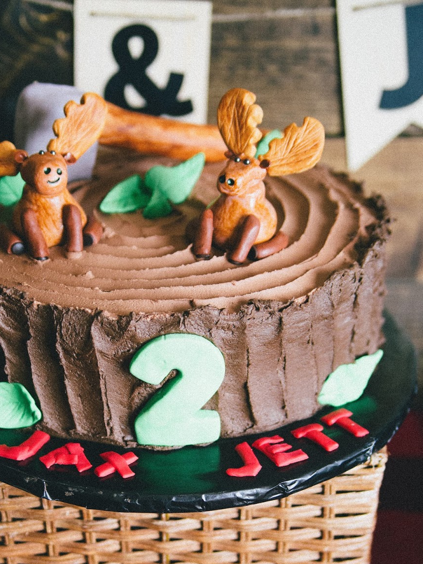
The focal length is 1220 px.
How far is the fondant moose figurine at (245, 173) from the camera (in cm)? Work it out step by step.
Opposite edges: (236, 88), (205, 259)
Real size ≈ 9.7 cm
Size in pixels = √((236 − 205)² + (259 − 88)²) = 174 px
Distance = focal length × real size ÷ size in pixels = 1220 × 9.7 ÷ 174 = 68.0 cm
